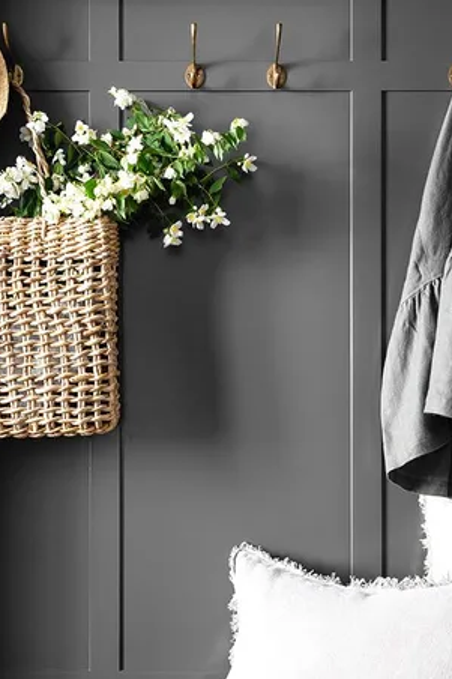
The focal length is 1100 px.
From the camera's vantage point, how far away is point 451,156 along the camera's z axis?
2.13 m

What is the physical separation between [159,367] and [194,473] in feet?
0.74

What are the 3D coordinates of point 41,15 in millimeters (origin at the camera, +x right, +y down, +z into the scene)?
(-373, -653, 2237)

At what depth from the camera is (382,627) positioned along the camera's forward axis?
1.90 meters

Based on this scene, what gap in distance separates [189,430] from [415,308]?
510 millimetres

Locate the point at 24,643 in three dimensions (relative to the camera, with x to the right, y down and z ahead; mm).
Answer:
(-406, 614, 2200)

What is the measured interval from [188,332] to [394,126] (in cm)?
59

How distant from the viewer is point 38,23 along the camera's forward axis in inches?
88.0

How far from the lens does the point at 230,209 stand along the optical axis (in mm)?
2233

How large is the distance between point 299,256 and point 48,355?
0.56m

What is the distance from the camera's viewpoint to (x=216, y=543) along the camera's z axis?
221cm

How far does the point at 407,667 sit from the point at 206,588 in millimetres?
503

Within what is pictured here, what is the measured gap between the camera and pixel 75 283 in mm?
2014

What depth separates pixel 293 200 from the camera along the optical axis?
2.23 metres

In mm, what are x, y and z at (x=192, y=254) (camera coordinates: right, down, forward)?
(-67, -171, 2231)

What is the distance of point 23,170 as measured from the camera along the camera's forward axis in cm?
212

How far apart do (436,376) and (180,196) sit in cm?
61

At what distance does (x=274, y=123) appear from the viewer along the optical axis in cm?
223
